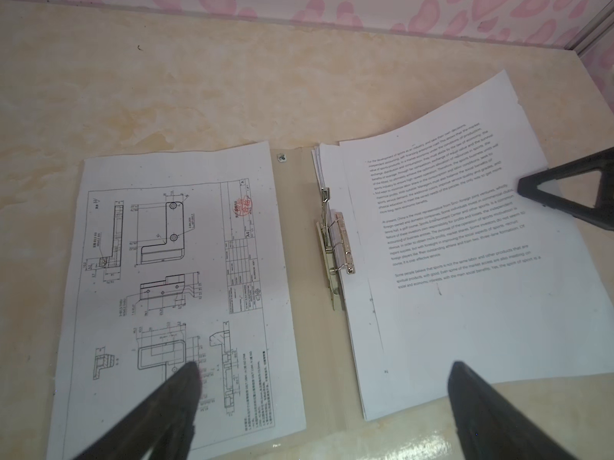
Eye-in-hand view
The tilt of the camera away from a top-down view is 22°.
